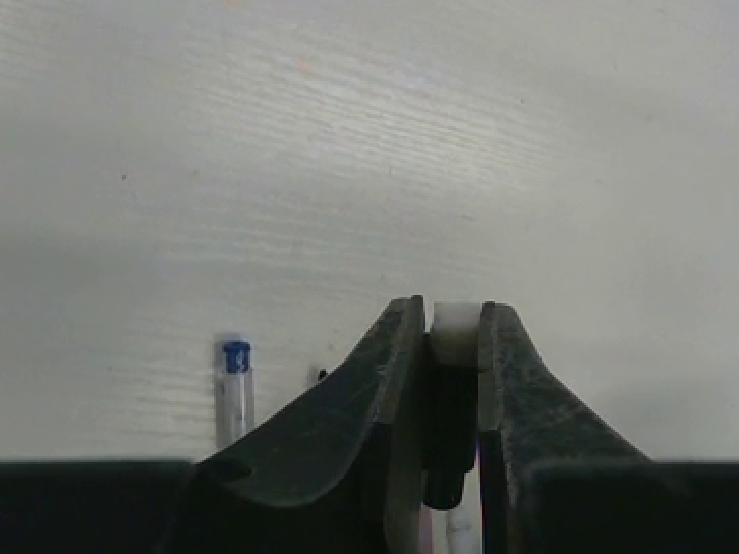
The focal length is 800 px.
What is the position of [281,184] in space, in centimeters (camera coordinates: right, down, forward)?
(-2.6, -2.9, 25.0)

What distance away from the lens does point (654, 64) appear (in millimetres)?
306

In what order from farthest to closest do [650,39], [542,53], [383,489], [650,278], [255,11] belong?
[650,278], [650,39], [542,53], [255,11], [383,489]

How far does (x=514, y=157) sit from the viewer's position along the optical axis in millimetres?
285

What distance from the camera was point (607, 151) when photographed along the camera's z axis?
30.4 centimetres

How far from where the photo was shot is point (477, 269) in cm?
28.8

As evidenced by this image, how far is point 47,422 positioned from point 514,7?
7.75 inches

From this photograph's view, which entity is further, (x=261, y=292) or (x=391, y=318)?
(x=261, y=292)

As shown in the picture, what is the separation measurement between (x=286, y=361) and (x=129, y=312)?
0.05m

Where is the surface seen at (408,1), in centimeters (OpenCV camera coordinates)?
(1.3, -9.0, 25.6)

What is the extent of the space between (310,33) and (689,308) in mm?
206

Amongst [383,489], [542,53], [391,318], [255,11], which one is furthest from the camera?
[542,53]

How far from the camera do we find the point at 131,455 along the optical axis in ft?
0.81

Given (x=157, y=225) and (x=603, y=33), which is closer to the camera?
(x=157, y=225)

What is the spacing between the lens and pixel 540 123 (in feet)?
0.94

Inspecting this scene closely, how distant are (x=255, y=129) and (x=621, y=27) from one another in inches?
5.94

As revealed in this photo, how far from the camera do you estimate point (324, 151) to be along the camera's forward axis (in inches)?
10.00

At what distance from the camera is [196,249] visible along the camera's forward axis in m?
0.24

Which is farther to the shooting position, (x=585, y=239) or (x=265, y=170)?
(x=585, y=239)

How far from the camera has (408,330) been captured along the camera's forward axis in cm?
12.4

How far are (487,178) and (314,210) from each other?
0.07m

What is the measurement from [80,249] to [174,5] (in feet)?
0.24

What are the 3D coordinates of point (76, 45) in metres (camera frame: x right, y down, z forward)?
(-0.077, -0.061, 0.219)
